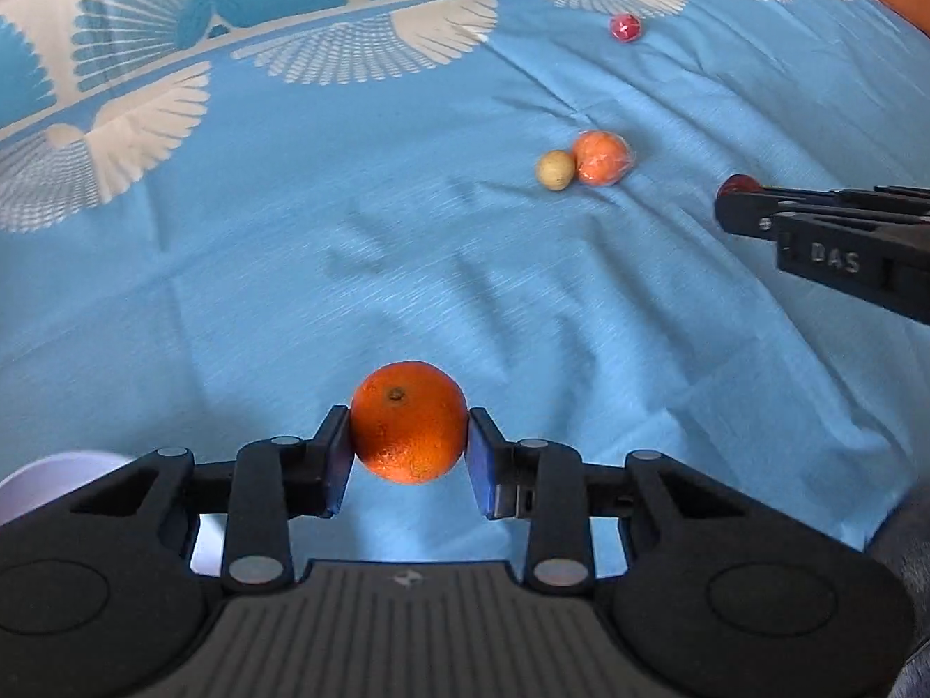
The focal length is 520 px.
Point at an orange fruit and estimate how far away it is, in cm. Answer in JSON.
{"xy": [409, 414], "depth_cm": 13.5}
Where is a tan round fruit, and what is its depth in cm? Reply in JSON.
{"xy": [556, 169], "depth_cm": 31.4}
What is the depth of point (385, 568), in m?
0.061
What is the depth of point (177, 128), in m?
0.383
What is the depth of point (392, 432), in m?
0.133
